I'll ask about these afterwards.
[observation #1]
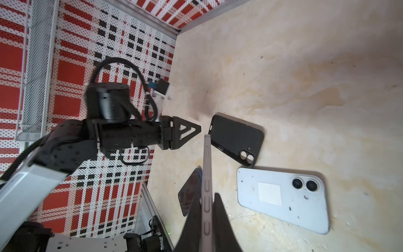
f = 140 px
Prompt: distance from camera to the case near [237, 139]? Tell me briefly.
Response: Maybe 0.315 m.

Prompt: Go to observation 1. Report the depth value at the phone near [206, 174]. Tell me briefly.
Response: Its depth is about 0.097 m.

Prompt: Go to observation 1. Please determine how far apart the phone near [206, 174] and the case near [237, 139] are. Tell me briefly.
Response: ~0.229 m

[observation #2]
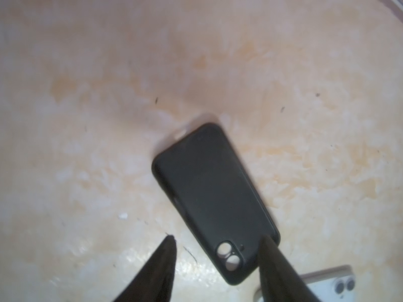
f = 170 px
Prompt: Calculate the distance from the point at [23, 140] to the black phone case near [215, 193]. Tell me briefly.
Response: I get 0.161 m.

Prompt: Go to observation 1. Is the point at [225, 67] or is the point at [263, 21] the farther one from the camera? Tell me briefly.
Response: Farther: the point at [225, 67]

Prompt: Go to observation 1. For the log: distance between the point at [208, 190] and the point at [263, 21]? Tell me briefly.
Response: Best guess: 0.345 m.

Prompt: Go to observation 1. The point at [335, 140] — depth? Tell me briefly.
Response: The camera is 0.192 m from the point at [335, 140].

